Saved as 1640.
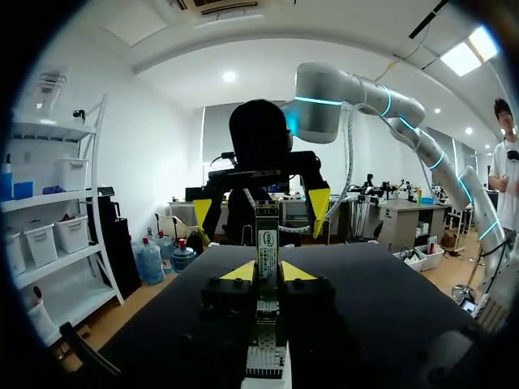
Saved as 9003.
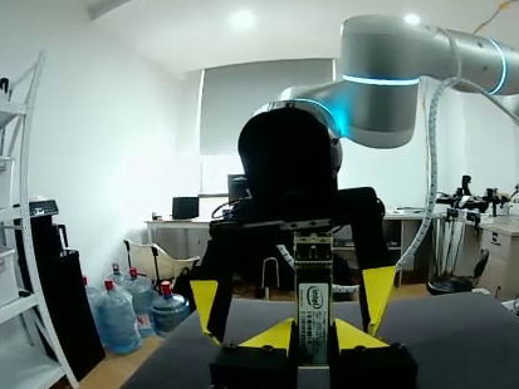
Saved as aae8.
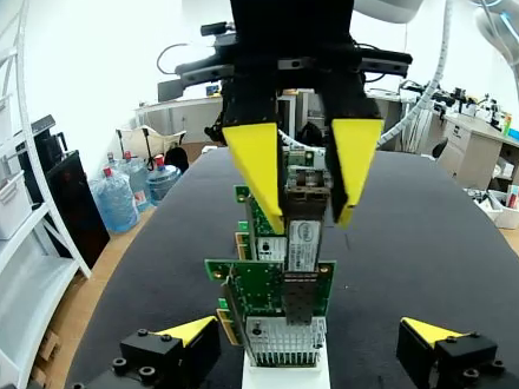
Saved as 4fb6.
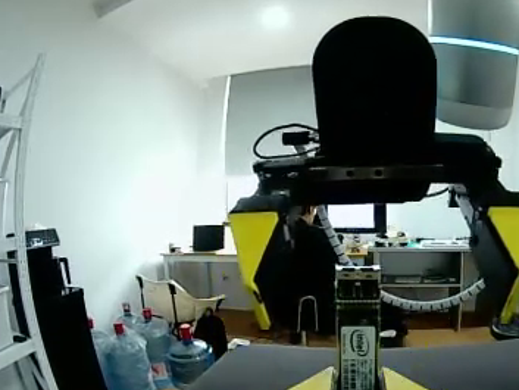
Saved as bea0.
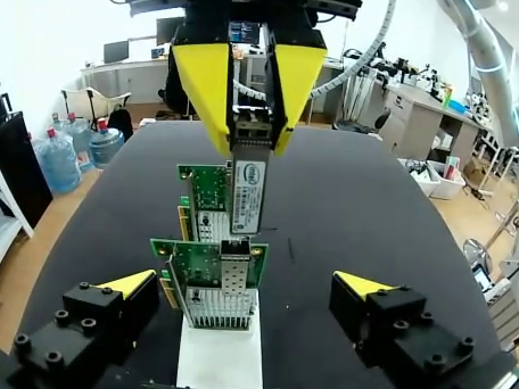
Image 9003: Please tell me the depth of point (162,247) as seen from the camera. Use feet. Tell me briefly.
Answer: Maybe 9.4 feet.
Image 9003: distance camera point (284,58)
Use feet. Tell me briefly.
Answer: Around 9.3 feet.
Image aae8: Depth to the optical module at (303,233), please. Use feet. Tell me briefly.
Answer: The depth is 0.3 feet.
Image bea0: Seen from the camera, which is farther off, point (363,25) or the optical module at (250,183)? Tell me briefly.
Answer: Point (363,25) sits farther back.
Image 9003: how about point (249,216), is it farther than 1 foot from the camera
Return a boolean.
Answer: False
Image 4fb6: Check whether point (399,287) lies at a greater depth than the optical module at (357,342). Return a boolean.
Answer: True
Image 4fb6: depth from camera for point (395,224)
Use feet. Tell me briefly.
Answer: Point (395,224) sits about 8.7 feet away.
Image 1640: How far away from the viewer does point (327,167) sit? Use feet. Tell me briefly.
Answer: It's about 9.4 feet away.
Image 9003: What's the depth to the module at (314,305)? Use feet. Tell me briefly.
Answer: It's roughly 0.3 feet from the lens.
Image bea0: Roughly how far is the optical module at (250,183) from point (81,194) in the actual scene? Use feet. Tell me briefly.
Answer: Around 5.8 feet.
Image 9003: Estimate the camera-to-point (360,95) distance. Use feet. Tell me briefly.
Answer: Roughly 0.9 feet from the viewpoint.
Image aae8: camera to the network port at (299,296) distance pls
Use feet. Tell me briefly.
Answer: The network port at (299,296) sits about 0.4 feet away.
